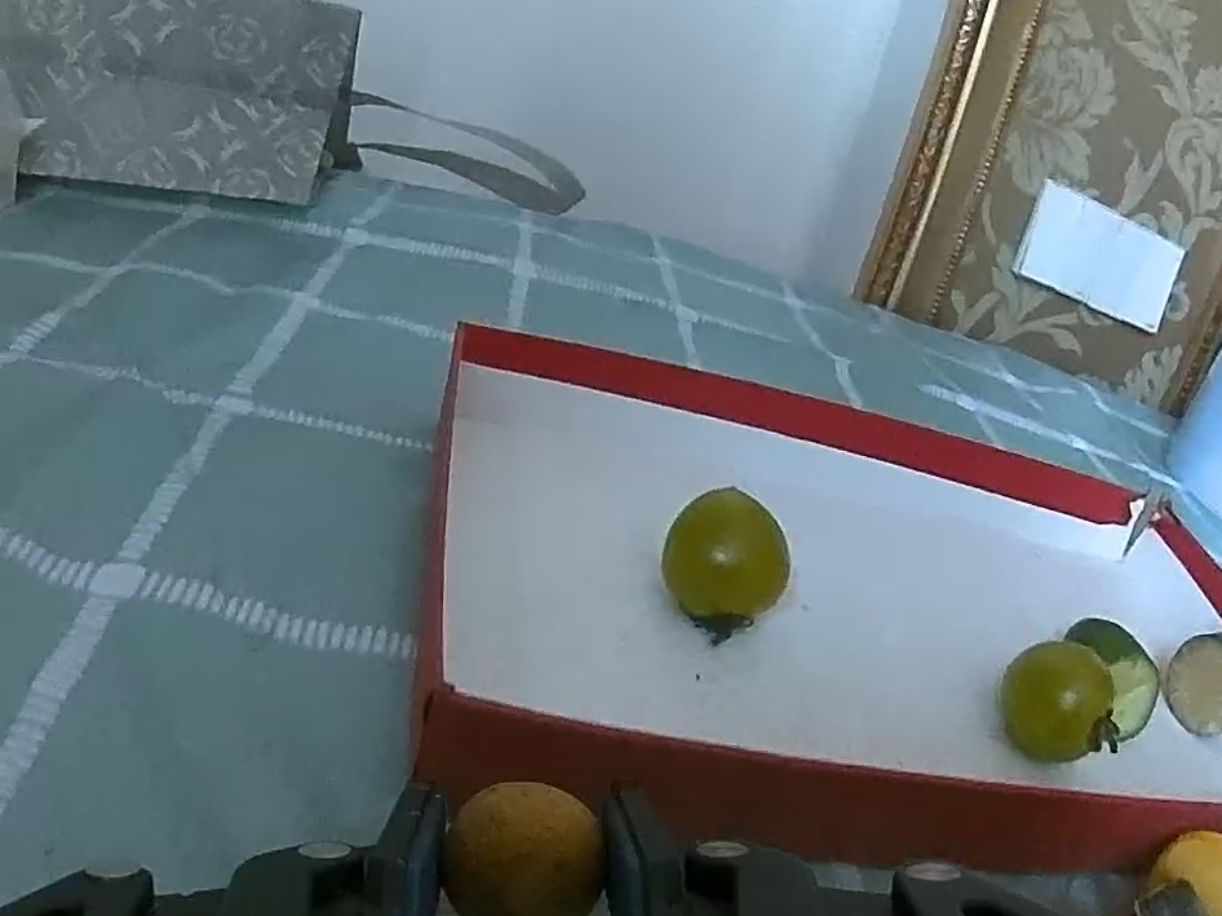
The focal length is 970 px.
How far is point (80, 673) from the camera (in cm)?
19.5
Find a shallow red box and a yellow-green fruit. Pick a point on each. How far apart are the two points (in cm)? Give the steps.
Shallow red box: pixel (836, 730), depth ≈ 24.0 cm
Yellow-green fruit: pixel (727, 549), depth ≈ 24.6 cm
Difference across the image ≈ 5.5 cm
Depth difference = 24.6 − 24.0 = 0.6 cm
Total distance = √(difference across the image² + depth difference²) = √(5.5² + 0.6²) = 5.5 cm
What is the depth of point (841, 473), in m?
0.350
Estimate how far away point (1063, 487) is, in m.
0.366
